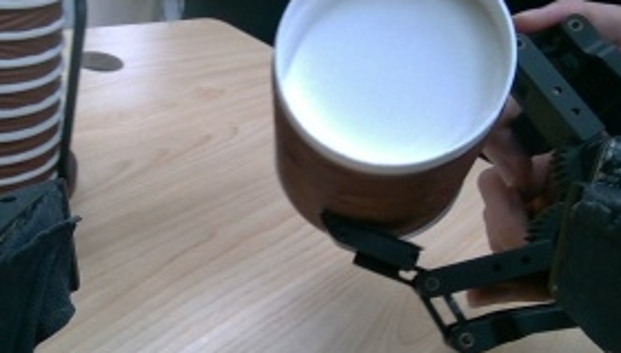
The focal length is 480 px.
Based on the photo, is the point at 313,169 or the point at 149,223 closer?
the point at 313,169

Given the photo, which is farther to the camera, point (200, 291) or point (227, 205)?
point (227, 205)

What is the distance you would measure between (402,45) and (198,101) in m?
0.341

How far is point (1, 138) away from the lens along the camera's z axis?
0.783 ft

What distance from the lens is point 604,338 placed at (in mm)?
85

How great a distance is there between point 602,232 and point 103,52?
1.686 feet

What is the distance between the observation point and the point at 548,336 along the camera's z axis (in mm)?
324

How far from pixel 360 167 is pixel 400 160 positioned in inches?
0.47

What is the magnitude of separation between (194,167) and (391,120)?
0.246 metres

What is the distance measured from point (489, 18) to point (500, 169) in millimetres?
85

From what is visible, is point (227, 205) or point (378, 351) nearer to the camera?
point (378, 351)

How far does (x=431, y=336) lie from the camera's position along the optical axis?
292 millimetres

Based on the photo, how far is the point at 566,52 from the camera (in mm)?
205

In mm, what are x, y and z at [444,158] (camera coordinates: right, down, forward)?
(39, -5, 146)

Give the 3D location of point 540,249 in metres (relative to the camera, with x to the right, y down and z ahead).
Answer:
(0.078, 0.025, 0.173)

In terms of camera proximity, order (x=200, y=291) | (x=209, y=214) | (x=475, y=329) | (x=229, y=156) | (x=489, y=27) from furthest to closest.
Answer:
(x=229, y=156) → (x=209, y=214) → (x=200, y=291) → (x=475, y=329) → (x=489, y=27)

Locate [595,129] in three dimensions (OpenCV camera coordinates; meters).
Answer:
(0.102, -0.017, 0.184)

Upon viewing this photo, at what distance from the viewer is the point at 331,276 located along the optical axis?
0.311m

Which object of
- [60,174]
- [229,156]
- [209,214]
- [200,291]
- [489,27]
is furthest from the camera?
[229,156]

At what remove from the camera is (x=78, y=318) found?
229mm

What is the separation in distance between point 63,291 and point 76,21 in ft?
0.699

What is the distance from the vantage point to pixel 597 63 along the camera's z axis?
0.196m

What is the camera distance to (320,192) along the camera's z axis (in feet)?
0.568
